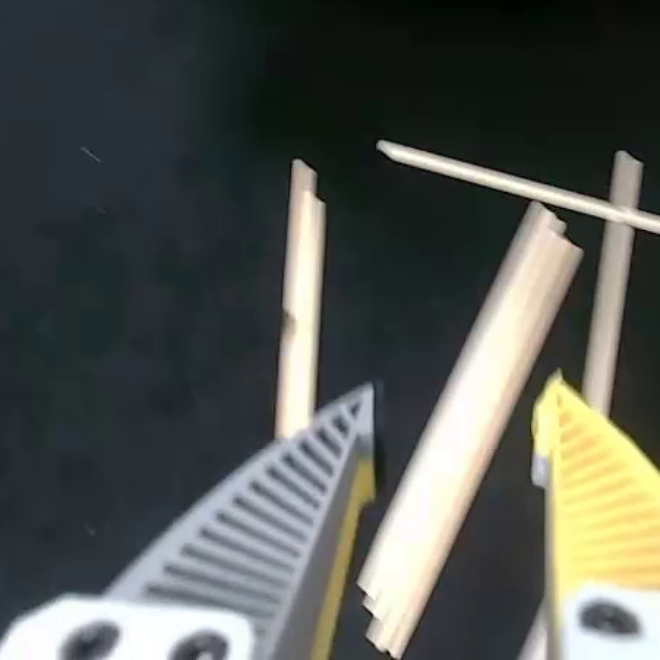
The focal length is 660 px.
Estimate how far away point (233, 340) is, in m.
0.298
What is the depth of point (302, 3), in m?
0.376
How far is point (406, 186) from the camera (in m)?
0.335
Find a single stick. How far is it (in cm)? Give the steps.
Position in the image: (302, 293)
Endpoints: (283, 298), (321, 300)
Size in pixels = √((321 − 283)² + (300 − 298)²) = 38 px
Physical size ≈ 1.7 cm
Distance from the camera = focal length × physical size ÷ size in pixels = 660 × 1.7 ÷ 38 = 29.5 cm
